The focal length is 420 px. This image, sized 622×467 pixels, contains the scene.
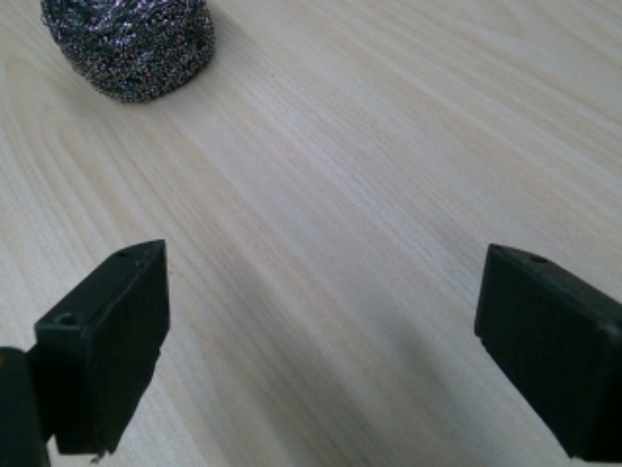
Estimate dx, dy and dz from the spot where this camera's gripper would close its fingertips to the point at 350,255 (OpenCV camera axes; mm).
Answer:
(12, 1, 28)

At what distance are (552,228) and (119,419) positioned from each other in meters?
0.136

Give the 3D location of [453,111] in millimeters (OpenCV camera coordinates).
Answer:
(53, -45, 161)

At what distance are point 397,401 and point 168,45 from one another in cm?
14.3

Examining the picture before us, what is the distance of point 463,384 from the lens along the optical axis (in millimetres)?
125

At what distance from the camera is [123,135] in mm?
163

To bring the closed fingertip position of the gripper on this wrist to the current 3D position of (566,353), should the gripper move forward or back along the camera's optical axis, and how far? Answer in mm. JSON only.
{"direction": "back", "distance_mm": 40}

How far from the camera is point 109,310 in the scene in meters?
0.066

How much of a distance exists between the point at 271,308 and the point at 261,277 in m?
0.011

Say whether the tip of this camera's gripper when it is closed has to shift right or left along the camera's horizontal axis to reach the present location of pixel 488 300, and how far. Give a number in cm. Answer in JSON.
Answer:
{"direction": "right", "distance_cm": 3.7}

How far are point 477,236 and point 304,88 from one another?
0.282 ft

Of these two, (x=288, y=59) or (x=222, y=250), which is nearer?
(x=222, y=250)

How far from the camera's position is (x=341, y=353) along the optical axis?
12.9cm

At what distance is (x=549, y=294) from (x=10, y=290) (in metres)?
0.159

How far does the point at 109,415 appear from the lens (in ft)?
0.214

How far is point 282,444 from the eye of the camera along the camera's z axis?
0.120 metres

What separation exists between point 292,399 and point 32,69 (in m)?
0.179

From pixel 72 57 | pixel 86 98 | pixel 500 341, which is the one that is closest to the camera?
pixel 500 341

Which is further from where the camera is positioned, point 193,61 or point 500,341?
point 193,61

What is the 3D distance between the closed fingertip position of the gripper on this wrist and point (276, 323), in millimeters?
32

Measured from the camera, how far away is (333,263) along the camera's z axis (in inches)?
5.52

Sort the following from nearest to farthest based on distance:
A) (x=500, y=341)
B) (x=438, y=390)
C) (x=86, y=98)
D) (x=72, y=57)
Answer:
(x=500, y=341), (x=438, y=390), (x=72, y=57), (x=86, y=98)

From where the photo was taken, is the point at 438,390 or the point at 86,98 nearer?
the point at 438,390

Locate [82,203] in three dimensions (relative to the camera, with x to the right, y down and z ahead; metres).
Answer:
(-0.085, -0.011, 0.152)

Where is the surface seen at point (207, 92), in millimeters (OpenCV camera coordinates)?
(-43, -58, 170)

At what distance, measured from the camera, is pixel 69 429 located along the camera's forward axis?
0.205ft

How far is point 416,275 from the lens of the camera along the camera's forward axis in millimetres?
138
